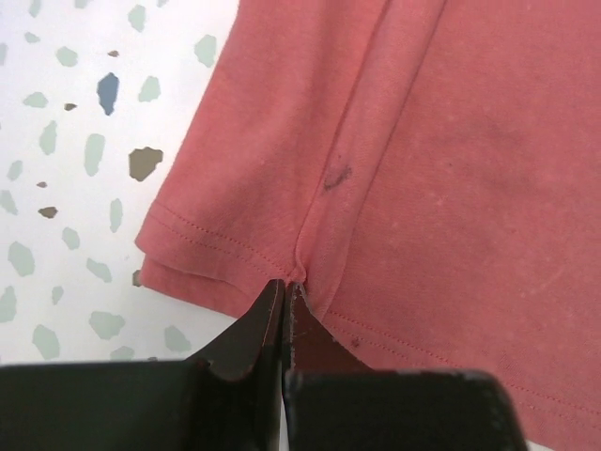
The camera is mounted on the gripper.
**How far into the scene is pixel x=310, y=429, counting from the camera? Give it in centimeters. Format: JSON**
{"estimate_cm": 3.1}

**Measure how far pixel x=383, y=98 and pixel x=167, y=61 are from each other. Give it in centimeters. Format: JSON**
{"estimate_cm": 10.3}

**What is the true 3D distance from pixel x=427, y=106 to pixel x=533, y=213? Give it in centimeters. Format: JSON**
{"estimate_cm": 6.4}

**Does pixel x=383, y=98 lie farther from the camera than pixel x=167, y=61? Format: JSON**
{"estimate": false}

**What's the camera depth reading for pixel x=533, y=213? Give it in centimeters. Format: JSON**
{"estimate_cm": 15.4}

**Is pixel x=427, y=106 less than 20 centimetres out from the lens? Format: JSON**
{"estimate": true}

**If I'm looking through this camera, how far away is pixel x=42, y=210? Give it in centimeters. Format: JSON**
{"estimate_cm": 18.6}

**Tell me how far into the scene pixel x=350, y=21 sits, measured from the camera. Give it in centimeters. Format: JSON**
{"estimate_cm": 15.4}

